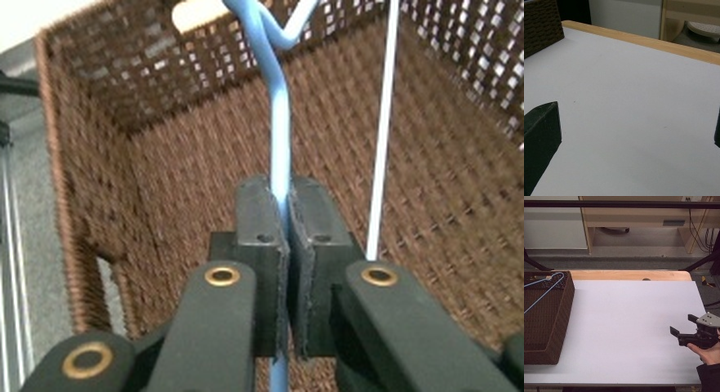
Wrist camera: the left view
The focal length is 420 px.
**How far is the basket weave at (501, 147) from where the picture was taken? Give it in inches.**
11.4 in

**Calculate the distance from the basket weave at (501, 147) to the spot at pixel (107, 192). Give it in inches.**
10.3 in

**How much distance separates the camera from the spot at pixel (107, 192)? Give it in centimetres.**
26.1 cm

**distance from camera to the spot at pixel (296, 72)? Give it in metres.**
0.350 m

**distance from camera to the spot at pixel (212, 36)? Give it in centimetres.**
31.4 cm

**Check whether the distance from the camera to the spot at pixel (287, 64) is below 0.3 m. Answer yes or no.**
No

